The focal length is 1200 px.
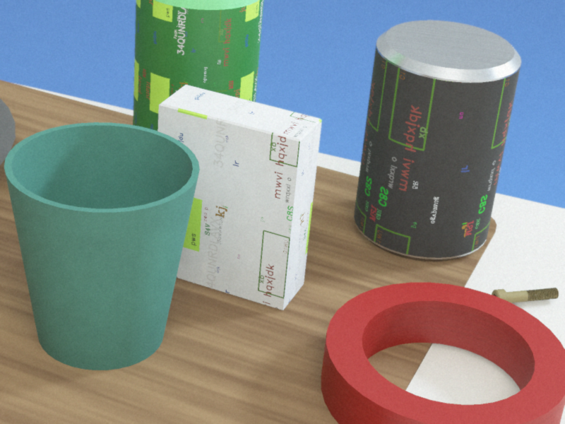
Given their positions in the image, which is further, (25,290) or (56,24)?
(56,24)

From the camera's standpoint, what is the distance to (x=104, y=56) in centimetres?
240.1

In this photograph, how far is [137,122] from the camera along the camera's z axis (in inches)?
24.86

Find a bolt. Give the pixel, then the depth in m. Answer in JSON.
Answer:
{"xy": [527, 295], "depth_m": 0.607}

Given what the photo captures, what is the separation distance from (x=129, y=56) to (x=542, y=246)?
6.010 ft

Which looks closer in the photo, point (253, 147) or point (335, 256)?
point (253, 147)

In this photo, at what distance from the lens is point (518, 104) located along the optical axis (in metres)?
2.362

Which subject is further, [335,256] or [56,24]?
[56,24]

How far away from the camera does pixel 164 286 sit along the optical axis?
52.3 cm

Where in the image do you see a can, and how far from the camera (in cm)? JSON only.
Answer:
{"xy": [434, 138], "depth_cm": 59.6}

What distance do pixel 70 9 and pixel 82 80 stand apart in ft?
1.242

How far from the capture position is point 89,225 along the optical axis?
482 millimetres

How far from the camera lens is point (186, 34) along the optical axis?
0.589m

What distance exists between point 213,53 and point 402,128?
101 mm

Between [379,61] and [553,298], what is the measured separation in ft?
0.491

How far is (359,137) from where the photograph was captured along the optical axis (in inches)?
85.60

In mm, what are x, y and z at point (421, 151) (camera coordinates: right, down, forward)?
(70, -30, 601)

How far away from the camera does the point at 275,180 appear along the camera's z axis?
21.75 inches

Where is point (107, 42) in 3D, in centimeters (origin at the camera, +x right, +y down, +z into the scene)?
(-35.9, -34.9, 246.7)
